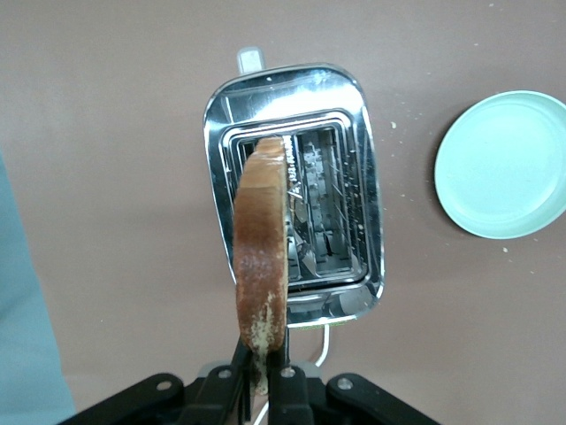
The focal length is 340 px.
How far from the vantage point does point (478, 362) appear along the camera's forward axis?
1.817 ft

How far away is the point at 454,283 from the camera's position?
52.3 cm

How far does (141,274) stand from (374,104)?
43.0cm

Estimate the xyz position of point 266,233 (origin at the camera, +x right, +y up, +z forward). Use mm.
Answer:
(-7, -6, 117)

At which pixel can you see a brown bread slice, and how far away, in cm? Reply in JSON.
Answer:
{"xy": [262, 266], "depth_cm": 11.7}

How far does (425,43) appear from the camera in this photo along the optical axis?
0.447m

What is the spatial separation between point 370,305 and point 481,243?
0.271m

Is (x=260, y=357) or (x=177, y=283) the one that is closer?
(x=260, y=357)

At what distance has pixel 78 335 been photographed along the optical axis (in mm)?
564

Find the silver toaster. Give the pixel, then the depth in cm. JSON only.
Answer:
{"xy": [363, 204], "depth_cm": 31.5}

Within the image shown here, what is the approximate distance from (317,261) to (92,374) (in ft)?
1.616

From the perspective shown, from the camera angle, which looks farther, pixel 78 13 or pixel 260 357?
pixel 78 13

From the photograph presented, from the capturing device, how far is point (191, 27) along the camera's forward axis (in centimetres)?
45.0

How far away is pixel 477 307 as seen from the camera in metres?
0.532

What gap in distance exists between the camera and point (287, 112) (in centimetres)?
29.6

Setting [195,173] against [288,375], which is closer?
[288,375]

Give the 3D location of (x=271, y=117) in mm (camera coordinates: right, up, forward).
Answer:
(-12, 86, 297)

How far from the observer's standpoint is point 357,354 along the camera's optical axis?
0.558 m

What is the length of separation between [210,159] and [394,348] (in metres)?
0.435
